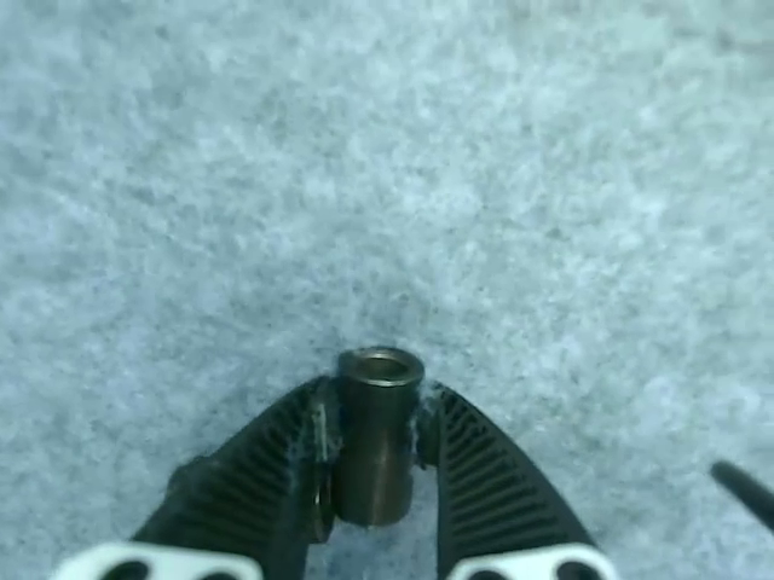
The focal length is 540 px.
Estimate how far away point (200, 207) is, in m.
0.112
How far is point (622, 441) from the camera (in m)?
0.121
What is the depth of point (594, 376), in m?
0.117
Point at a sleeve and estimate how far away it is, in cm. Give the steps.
Position in the image: (377, 441)
Opposite edges: (374, 525), (381, 347)
Size in the image = √((381 − 374)² + (525 − 347)²) = 178 px
Physical size ≈ 3.6 cm
Depth = focal length × physical size / size in the image = 540 × 3.6 / 178 = 10.9 cm
